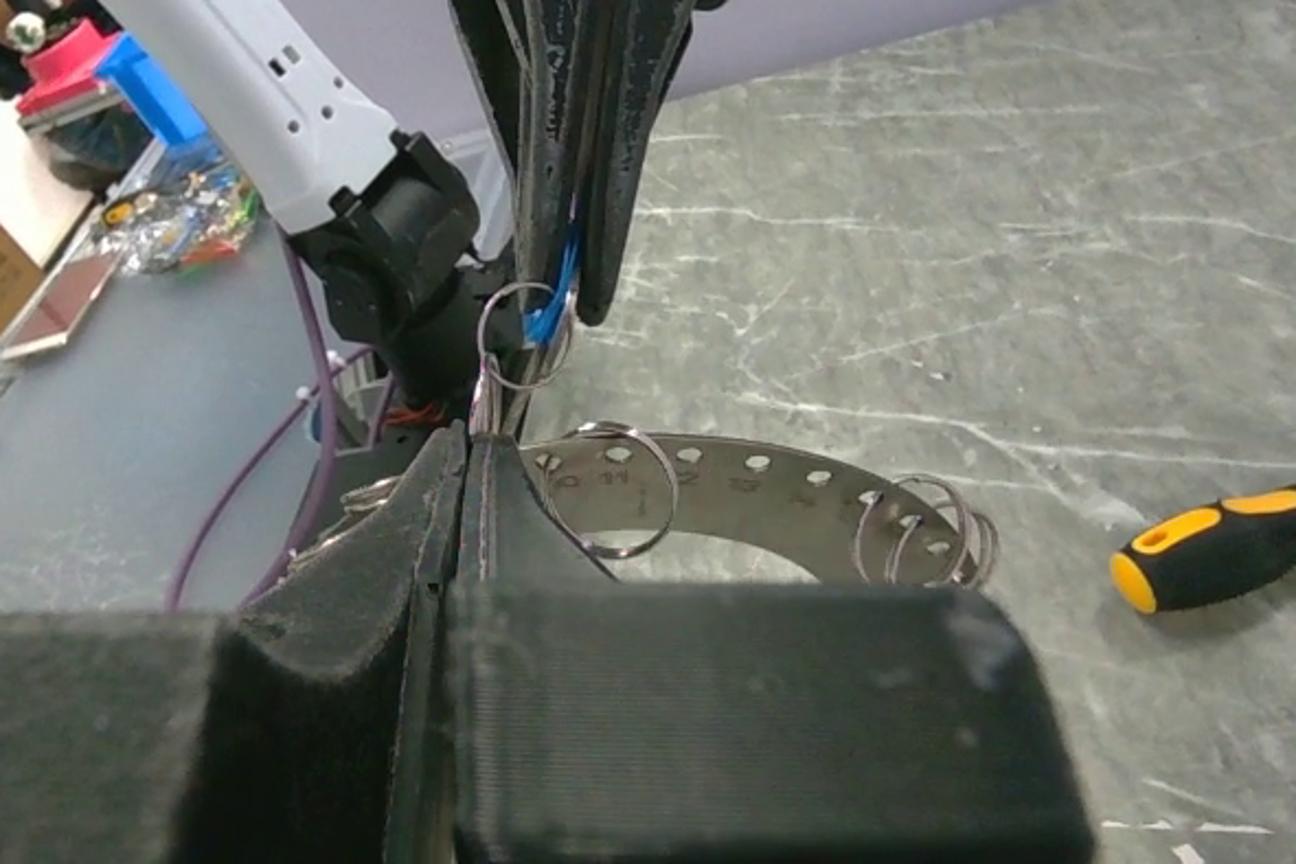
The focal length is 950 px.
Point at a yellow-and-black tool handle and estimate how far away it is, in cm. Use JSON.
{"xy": [1224, 547], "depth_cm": 30.3}
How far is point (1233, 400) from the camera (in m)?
0.366
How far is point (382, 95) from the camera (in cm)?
78.4
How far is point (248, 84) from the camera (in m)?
0.421
